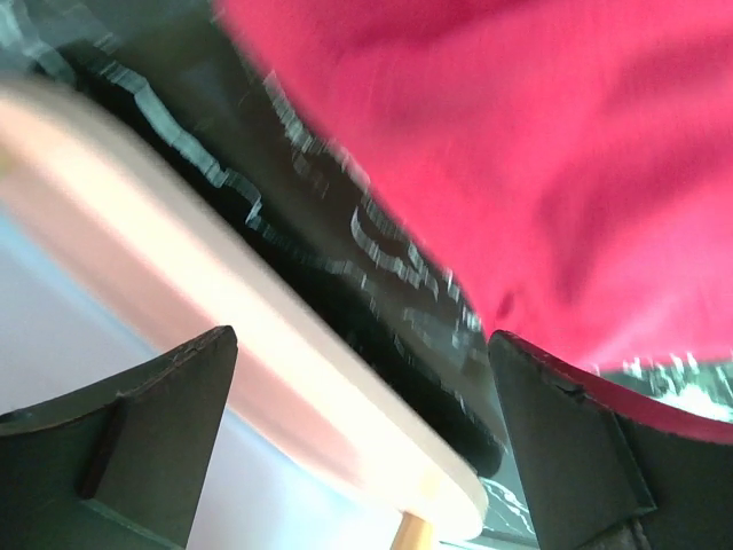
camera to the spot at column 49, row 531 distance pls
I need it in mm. 66mm.
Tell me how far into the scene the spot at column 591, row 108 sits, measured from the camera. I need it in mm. 110mm.
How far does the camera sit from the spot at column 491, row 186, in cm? 13.9cm.
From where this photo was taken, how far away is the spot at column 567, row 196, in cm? 13.0cm.
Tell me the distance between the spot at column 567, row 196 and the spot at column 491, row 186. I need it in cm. 2.2cm.
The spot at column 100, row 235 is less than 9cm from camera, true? No.
